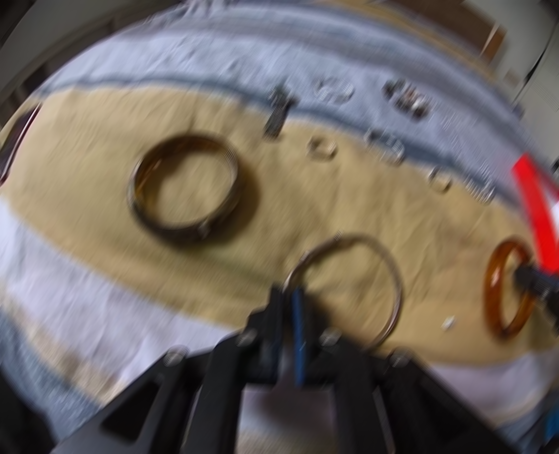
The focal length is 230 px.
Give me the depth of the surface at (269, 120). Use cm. About 17.1 centimeters.
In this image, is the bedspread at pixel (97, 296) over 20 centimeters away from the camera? Nope.
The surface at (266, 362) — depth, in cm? About 6.8 centimeters from the camera.
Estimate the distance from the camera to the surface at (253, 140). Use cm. About 15.6 centimeters.
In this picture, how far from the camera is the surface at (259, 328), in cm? Roughly 8.5 centimeters.
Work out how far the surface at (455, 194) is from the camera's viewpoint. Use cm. Roughly 16.1 centimeters.
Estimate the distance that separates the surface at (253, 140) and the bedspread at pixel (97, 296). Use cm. roughly 14.3 centimeters
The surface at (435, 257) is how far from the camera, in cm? Estimated at 12.5 centimeters.
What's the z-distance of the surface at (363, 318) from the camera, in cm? Approximately 11.0 centimeters.
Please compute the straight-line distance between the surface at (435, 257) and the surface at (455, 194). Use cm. About 8.3 centimeters apart.
